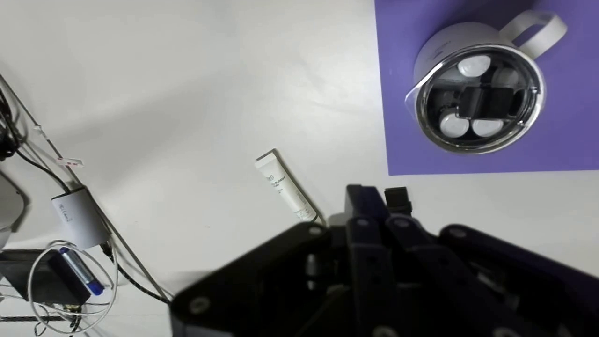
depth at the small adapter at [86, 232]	587 millimetres
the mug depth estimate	254 millimetres
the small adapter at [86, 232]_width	58 millimetres
